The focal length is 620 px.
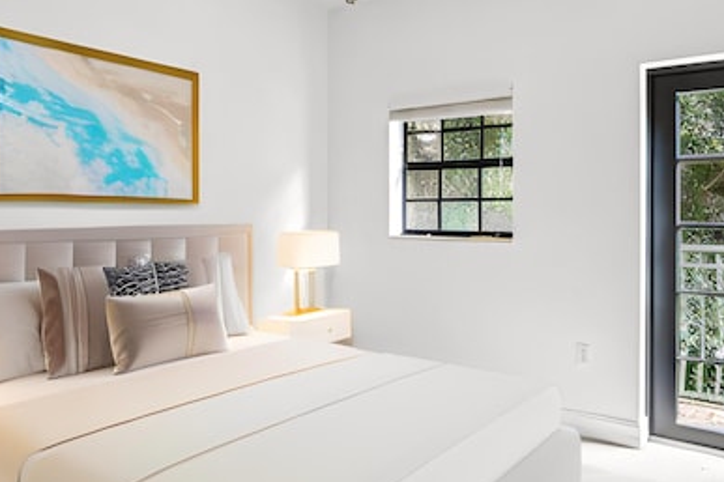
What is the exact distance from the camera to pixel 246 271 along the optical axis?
3870 mm

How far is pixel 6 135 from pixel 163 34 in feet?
3.53

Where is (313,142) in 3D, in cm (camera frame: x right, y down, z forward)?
(-36, -72, 447)

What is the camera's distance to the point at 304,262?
12.7 ft

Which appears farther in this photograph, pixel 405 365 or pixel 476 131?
pixel 476 131

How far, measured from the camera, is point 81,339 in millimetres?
2602

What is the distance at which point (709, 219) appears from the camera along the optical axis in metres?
3.23

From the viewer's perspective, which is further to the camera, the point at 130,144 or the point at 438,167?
the point at 438,167

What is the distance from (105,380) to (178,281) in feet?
2.30

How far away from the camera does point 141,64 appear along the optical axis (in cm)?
334

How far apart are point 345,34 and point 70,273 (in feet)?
8.81

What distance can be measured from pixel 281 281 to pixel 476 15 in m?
2.16

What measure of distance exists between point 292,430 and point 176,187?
6.85 ft

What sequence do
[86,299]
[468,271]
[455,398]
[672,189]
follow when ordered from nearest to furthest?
1. [455,398]
2. [86,299]
3. [672,189]
4. [468,271]

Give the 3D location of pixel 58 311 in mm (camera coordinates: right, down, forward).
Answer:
(-1275, 293, 2589)

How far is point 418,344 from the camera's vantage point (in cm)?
417

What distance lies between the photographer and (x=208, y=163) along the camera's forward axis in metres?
3.75

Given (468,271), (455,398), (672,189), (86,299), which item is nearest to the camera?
(455,398)

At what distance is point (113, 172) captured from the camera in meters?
3.25

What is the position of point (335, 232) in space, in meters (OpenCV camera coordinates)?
(-0.18, -0.06, 4.18)

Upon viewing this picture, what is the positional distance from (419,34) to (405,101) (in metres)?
0.45

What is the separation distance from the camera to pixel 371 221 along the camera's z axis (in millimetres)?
4369
